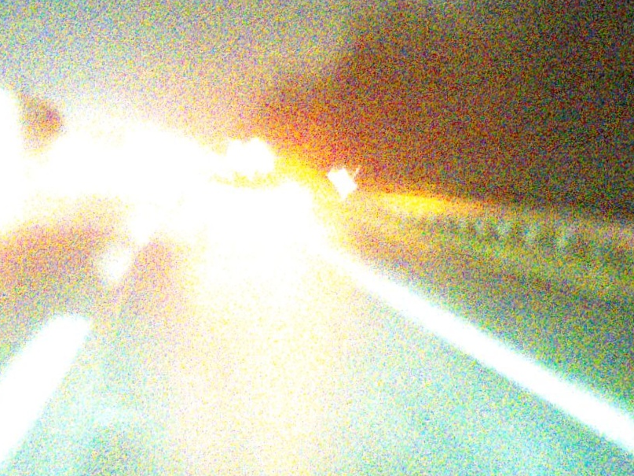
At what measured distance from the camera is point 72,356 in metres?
10.4

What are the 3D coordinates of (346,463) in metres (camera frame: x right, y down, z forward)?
(0.15, 1.13, 6.81)

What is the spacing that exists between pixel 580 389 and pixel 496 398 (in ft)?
2.25

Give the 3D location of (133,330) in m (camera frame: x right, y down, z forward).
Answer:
(-1.74, 0.83, 12.00)

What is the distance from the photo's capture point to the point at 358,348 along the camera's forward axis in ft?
35.4

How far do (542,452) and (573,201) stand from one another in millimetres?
25366

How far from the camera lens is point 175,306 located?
13716 mm

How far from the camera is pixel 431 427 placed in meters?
7.73

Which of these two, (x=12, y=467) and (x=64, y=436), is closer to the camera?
(x=12, y=467)

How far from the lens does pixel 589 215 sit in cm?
3293

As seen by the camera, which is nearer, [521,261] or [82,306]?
[82,306]

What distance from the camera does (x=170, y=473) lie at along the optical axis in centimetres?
649

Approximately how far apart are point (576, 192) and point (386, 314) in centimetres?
1922

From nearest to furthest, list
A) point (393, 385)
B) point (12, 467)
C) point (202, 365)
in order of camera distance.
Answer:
point (12, 467)
point (393, 385)
point (202, 365)

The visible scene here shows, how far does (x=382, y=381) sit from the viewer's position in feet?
30.5

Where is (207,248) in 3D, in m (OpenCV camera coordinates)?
(-1.80, 0.16, 20.93)

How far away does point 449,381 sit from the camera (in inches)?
370

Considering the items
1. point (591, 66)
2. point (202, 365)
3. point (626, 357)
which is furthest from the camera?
point (591, 66)

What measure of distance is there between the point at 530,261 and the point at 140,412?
14.1 metres

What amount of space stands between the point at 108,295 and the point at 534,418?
789 centimetres

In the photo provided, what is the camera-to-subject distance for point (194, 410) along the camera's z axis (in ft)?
26.8

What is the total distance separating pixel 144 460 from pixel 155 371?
284 cm

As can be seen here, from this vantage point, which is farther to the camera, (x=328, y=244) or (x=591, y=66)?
(x=591, y=66)
